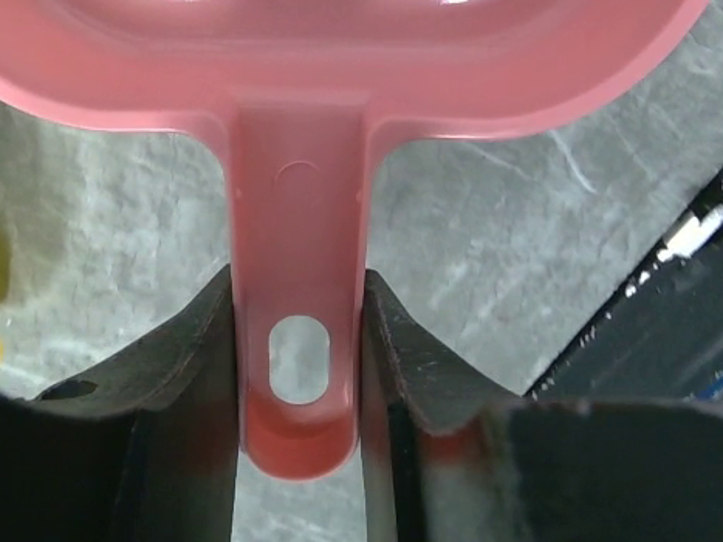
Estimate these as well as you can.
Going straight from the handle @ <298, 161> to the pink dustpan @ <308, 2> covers 3.8 cm.
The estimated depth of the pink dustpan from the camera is 12.5 cm.
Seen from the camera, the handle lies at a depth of 10.9 cm.
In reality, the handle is 2.5 cm wide.
